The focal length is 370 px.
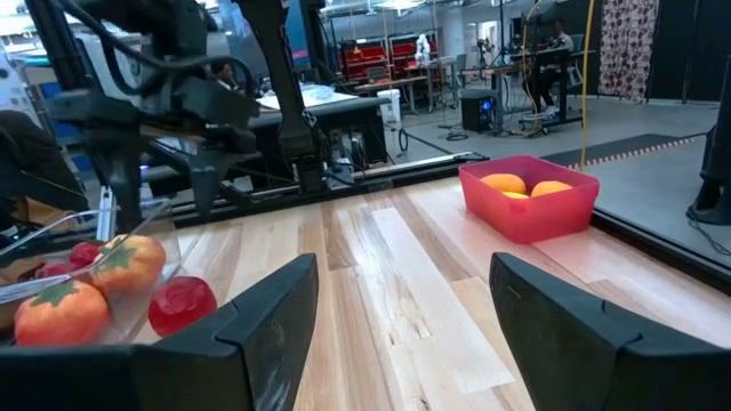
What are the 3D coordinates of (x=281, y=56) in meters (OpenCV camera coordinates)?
(-0.152, -0.261, 0.623)

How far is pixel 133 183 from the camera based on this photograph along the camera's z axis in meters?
0.31

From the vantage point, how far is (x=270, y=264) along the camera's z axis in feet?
1.75

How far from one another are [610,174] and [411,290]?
3.24 m

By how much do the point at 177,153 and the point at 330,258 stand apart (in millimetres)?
382

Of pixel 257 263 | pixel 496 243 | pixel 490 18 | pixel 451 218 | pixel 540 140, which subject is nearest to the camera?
pixel 496 243

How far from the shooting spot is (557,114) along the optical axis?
4607mm

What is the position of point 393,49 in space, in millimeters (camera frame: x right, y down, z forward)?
(292, -2180, 4995)

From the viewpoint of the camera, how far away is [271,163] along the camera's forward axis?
1.03m

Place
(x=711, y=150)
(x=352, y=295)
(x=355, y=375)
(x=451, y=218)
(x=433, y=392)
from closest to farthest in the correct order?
(x=433, y=392), (x=355, y=375), (x=352, y=295), (x=451, y=218), (x=711, y=150)

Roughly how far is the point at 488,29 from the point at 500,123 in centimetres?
133.3

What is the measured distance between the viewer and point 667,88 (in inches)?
185.61

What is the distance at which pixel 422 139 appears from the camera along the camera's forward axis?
186.46 inches

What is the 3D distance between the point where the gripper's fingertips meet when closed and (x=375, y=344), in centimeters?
26.4

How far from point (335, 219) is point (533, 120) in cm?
453.2

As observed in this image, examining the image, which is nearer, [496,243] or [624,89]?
[496,243]

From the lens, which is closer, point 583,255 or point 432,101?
point 583,255

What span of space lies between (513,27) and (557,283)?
501.0 cm

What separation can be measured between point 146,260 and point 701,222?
8.969ft

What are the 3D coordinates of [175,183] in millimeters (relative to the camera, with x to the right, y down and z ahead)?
(-519, -74, 976)

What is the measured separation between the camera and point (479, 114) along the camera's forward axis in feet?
15.65

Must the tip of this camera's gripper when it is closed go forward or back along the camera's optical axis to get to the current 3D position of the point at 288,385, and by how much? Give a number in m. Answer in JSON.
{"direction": "back", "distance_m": 0.027}

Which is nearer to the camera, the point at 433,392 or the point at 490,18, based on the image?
the point at 433,392

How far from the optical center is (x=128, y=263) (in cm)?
46.0

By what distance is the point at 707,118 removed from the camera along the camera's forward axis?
4135mm

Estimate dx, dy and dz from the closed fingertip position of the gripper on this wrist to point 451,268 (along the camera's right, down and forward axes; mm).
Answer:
(87, 52, 344)

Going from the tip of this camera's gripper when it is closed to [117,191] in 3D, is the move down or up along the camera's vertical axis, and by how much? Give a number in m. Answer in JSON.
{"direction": "up", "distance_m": 0.036}
